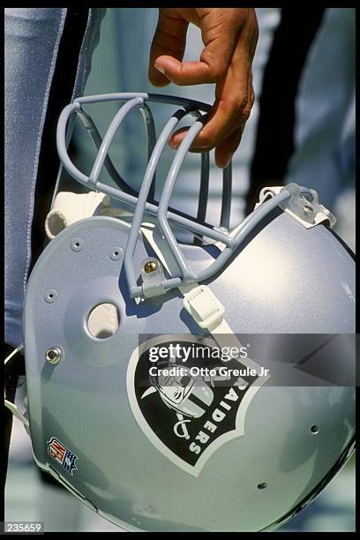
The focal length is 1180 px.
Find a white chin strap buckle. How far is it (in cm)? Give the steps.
Pixel: (204, 307)
Edges: (191, 290), (218, 326)
Apparent size = √((218 - 191)² + (326 - 290)²) = 45 px
Actual size ≈ 3.3 cm
Distance = focal length · actual size / apparent size = 1180 · 3.3 / 45 = 86.5 cm
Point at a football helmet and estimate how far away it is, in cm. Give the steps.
Pixel: (193, 309)
Edges: (116, 93), (239, 528)
Apparent size = √((239 - 116)² + (528 - 93)²) = 452 px
Actual size ≈ 35.1 cm
Distance = focal length · actual size / apparent size = 1180 · 35.1 / 452 = 91.6 cm
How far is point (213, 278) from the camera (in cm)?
91.4
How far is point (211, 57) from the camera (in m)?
0.936
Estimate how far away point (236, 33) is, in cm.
94.1
